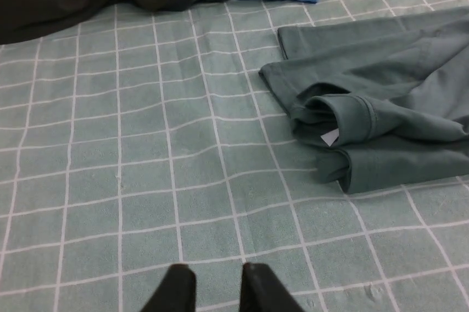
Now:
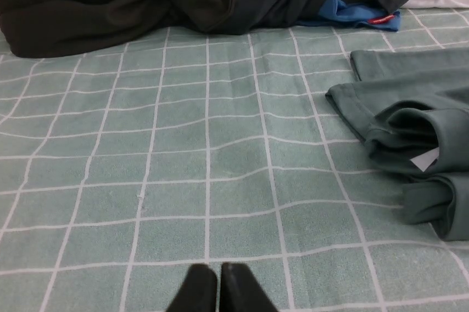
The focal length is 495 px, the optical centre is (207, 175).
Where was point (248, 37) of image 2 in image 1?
[189, 14]
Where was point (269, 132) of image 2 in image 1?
[216, 112]
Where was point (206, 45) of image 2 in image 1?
[153, 24]
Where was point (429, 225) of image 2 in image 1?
[337, 182]
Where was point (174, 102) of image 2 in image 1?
[132, 86]
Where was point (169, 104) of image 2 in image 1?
[129, 89]
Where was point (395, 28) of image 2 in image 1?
[315, 0]
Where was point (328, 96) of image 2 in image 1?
[261, 74]
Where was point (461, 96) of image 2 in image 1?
[362, 73]
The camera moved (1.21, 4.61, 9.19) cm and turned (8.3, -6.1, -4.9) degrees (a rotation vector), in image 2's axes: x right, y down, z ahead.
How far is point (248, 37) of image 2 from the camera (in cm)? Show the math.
In image 1: (189, 14)
Lens distortion: small
Corrected for the turn = (189, 14) rotated by (-8.3, 6.1, 4.9) degrees = (252, 91)
Parallax in y = 91 − 37 = 54 px
Pixels from centre = 91 − 175 = -84 px
Depth = (focal length × move down − pixels from centre × move ahead) / parallax = (495 × 4.61 − (-84) × 9.19) / 54 = (2281.95 − (-771.96)) / 54 = 3053.91 / 54 = 56.6 cm
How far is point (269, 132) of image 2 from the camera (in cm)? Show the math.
In image 1: (216, 112)
Lens distortion: small
Corrected for the turn = (216, 112) rotated by (-8.3, 6.1, 4.9) degrees = (271, 187)
Parallax in y = 187 − 132 = 55 px
Pixels from centre = 187 − 175 = 12 px
Depth = (focal length × move down − pixels from centre × move ahead) / parallax = (495 × 4.61 − 12 × 9.19) / 55 = (2281.95 − 110.28) / 55 = 2171.67 / 55 = 39.5 cm
